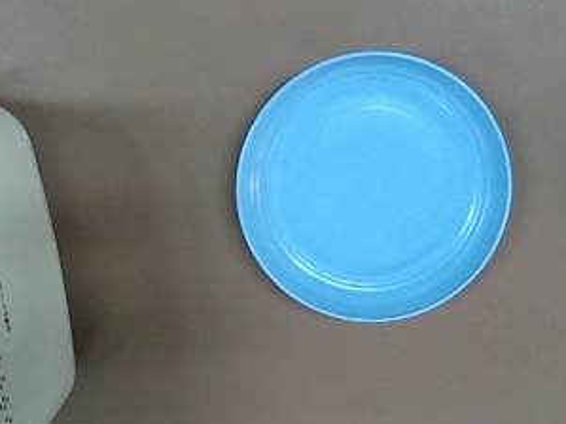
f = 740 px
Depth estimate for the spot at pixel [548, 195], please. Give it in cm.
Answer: Around 55.2 centimeters.
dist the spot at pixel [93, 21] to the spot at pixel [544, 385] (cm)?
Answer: Just about 44.6 centimeters.
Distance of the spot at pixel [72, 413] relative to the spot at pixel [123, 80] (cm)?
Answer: Around 27.0 centimeters.
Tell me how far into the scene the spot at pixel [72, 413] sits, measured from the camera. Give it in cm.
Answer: It's about 59.6 centimeters away.
